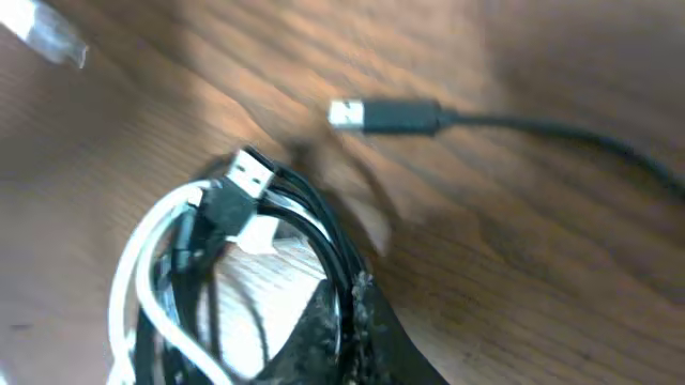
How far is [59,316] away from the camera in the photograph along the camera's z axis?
152mm

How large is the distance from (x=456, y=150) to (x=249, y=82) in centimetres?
9.2

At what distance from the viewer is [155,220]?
13.6 centimetres

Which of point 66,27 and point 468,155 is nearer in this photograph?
point 468,155

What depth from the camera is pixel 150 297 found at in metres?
0.128

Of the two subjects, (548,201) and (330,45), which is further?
(330,45)

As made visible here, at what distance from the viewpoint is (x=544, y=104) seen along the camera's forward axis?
129mm

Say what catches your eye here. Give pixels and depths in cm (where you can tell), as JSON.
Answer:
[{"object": "black USB plug", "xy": [396, 116], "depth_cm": 13.3}, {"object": "black cable", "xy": [320, 231]}]

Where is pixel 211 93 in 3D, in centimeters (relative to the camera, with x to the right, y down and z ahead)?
(-5.7, -4.4, 15.5)

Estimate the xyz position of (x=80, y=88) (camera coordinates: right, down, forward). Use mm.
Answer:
(-127, -50, 168)

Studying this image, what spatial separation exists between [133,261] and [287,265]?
67mm

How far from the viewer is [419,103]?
0.136 m

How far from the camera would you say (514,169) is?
0.127 m

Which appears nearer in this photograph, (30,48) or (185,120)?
(185,120)

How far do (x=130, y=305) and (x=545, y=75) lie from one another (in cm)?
19.1

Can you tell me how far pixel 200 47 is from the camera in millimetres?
159

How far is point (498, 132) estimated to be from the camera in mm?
130
